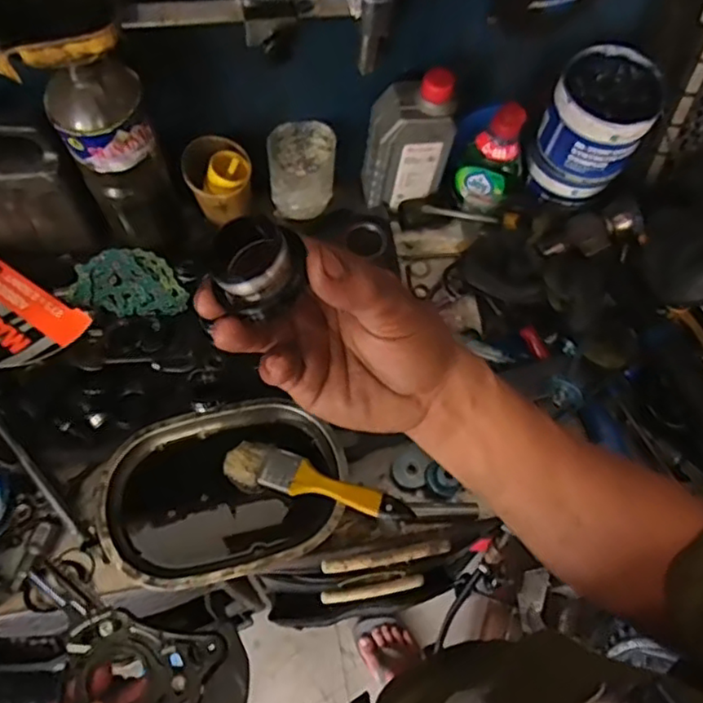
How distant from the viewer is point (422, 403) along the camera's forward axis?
346mm

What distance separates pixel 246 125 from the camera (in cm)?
68.8

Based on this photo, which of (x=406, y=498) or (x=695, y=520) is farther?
(x=406, y=498)

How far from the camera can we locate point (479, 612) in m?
1.291

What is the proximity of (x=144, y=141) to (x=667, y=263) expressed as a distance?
0.526m

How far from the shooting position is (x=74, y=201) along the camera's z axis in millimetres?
609

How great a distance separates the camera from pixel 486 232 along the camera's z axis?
0.724 m

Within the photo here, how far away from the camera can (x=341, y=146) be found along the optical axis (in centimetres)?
71.3

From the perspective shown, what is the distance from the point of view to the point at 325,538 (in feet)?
1.848

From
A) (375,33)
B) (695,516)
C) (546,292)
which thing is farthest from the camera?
(546,292)

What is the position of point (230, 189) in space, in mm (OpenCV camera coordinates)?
(-122, -164, 644)

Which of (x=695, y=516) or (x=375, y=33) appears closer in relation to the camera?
(x=695, y=516)

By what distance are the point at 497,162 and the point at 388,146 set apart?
0.118 metres

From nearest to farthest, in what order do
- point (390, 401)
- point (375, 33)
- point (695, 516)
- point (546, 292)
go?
point (390, 401) → point (695, 516) → point (375, 33) → point (546, 292)

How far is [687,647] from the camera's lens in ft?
0.935

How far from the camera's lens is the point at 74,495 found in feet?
1.953

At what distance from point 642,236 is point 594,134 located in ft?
0.456

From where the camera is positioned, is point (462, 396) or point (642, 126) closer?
point (462, 396)

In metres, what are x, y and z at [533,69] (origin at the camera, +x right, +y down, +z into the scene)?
(0.189, -0.293, 0.662)

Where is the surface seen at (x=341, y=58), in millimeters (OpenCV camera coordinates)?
(-10, -297, 646)

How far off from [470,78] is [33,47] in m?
0.441

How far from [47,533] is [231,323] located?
402mm

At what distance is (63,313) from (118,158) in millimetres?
176
